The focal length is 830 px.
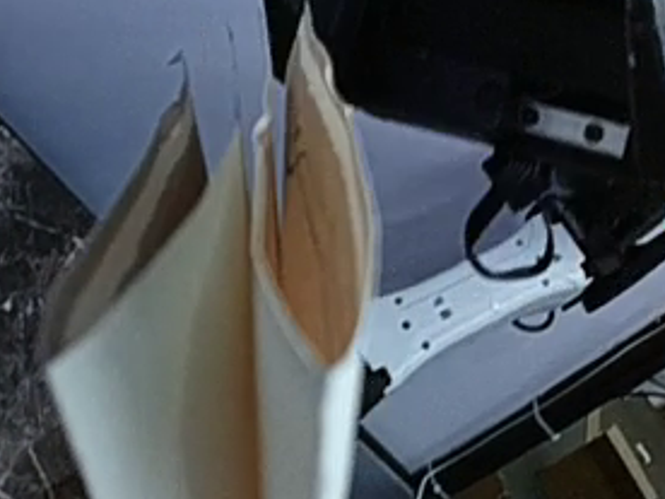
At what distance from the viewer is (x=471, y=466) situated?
798 millimetres

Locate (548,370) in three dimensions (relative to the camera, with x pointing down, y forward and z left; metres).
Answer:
(0.112, 0.759, -0.204)

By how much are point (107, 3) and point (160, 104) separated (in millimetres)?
98

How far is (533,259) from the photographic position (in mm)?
579

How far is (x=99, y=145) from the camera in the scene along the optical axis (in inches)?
27.87

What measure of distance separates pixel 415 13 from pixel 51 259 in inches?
16.10

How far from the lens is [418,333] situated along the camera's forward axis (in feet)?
1.703

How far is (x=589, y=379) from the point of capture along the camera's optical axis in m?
0.742

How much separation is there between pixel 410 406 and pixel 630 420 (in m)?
3.564

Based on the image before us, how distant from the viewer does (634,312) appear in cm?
72.5

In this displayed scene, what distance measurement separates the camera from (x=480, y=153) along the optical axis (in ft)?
2.180

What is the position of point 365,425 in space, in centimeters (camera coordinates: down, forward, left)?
(17.4, 81.1, -3.3)

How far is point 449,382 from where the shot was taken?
2.545 ft

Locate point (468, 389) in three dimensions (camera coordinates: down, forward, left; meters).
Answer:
(0.132, 0.776, -0.131)

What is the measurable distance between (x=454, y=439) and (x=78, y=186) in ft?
1.427

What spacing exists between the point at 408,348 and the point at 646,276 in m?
0.303

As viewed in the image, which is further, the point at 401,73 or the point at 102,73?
the point at 102,73

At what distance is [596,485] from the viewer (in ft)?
11.563

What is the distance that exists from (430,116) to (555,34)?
4.5 centimetres
